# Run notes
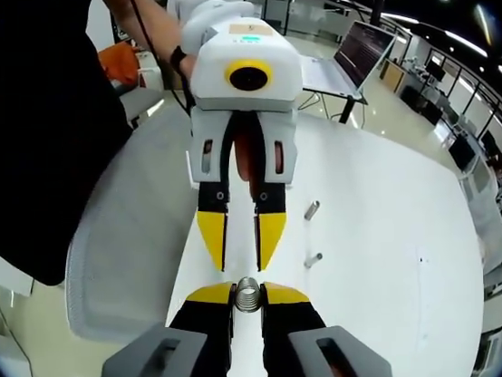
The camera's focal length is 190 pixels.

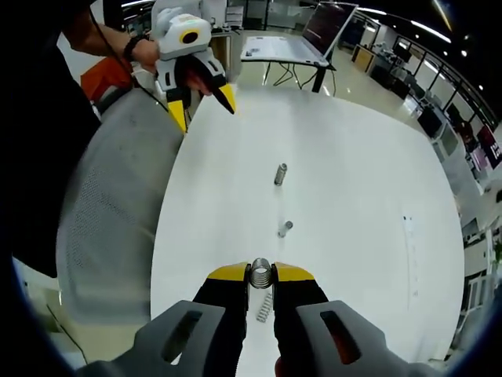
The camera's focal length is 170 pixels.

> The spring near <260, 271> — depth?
Approx. 10.8 cm.
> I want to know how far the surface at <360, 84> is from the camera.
Approx. 233.2 cm.
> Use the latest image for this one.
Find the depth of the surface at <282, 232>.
Approx. 26.0 cm.
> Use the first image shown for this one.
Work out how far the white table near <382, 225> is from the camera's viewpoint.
Approx. 38.6 cm.
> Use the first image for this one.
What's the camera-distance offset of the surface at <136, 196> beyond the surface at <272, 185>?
Approx. 15.0 cm.
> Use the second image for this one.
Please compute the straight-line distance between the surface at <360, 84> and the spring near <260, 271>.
Approx. 375.0 cm.
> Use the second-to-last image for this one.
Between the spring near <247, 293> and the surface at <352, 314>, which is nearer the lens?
The spring near <247, 293>.
